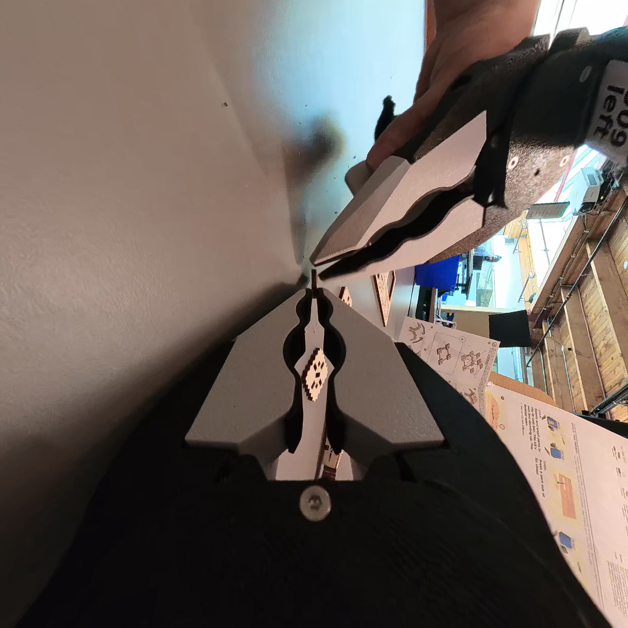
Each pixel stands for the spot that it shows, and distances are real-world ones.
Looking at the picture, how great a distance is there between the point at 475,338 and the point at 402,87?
399 millimetres

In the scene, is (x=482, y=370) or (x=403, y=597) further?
(x=482, y=370)

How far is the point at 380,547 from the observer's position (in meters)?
0.04

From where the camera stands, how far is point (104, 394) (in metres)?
0.07

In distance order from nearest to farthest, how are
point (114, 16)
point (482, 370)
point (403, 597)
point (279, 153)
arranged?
point (403, 597), point (114, 16), point (279, 153), point (482, 370)

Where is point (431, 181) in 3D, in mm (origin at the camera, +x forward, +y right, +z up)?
(131, 57, 64)

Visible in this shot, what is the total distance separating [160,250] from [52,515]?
0.215ft

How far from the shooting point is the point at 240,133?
0.10 meters

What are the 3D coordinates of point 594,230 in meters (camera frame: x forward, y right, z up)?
(4.960, 5.132, 1.535)

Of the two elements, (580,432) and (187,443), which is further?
(580,432)

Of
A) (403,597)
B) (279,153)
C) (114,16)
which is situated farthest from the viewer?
(279,153)

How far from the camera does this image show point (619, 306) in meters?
4.34

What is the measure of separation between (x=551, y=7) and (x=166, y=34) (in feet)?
22.80

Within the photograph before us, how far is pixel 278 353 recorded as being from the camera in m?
0.09

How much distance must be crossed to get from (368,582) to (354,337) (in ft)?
0.21

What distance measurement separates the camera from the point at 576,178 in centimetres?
438.1

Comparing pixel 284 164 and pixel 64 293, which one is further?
pixel 284 164

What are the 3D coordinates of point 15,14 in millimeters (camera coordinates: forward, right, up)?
(48, -53, 53)

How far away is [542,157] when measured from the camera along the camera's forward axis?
14.5 cm

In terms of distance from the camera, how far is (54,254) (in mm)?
56

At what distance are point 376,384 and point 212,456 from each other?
4.6 centimetres

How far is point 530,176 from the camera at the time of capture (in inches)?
5.88

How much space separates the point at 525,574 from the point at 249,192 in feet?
0.41
